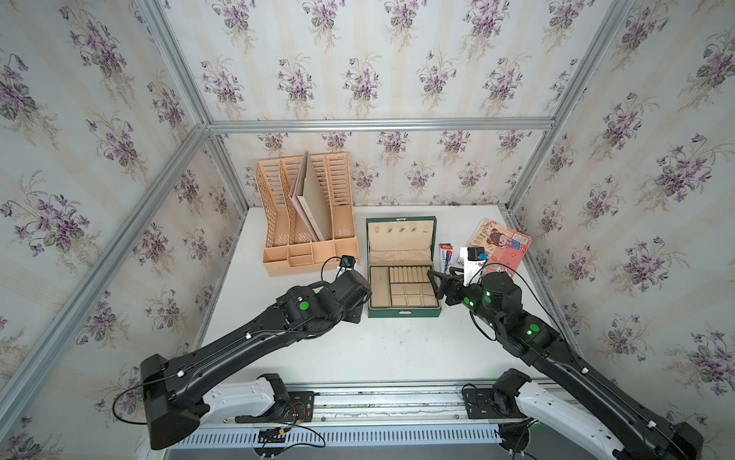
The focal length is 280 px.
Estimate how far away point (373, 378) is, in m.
0.80
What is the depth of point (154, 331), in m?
0.75
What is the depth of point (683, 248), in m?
0.62
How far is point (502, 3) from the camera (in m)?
0.74
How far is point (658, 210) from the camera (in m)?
0.67
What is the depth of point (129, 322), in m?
0.67
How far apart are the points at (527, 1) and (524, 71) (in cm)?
18.0
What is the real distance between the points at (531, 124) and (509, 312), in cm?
73.5
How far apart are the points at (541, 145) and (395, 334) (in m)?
0.86
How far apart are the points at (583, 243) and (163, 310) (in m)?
1.28
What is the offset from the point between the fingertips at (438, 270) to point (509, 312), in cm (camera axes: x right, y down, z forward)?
8.4, 5.3, -20.7
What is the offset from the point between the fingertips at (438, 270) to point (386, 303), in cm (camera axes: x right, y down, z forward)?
-13.2, 12.6, 15.2
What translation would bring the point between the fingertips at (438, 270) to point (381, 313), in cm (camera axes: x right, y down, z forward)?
-14.6, 15.6, 14.0
